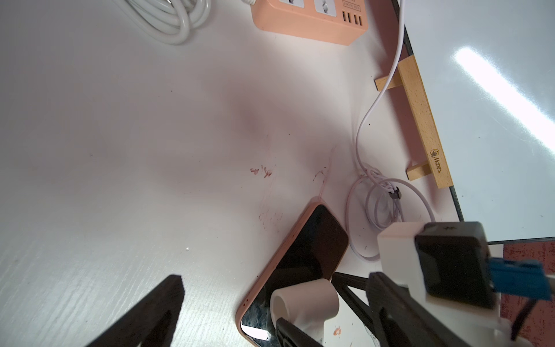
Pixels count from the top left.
Q: Find the offset of the wooden stand at (407,77) from the fingertip point, expressed in the gripper frame. I need it in centimetres. No need to be exact.
A: Move 19 cm to the right, 8 cm up and 24 cm forward.
Q: What about the phone, within 9 cm of the jaw tips? Write 1 for yes and 0 for no.
A: 0
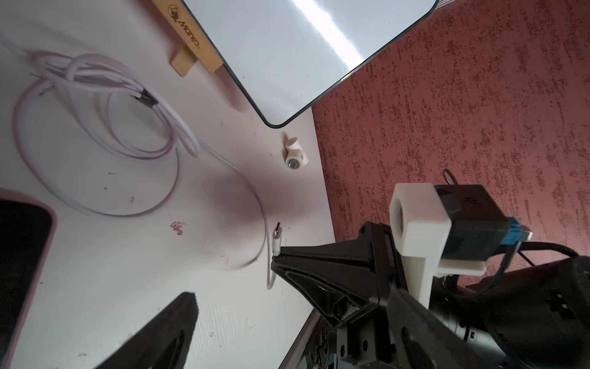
Q: What about the small white fitting at (296,159), within 50 cm of the jaw tips? Write 1 for yes and 0 for no.
A: 1
